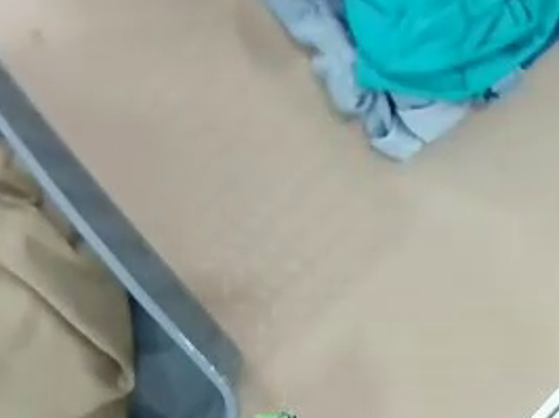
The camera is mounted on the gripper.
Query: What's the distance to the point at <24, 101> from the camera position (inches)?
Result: 18.2 inches
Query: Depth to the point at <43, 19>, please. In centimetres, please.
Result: 49.0 centimetres
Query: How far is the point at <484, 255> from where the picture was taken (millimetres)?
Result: 474 millimetres
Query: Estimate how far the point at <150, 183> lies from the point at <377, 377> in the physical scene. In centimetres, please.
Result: 18.9 centimetres
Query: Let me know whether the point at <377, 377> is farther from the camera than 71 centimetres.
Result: no
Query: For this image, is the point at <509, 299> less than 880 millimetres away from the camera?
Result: yes
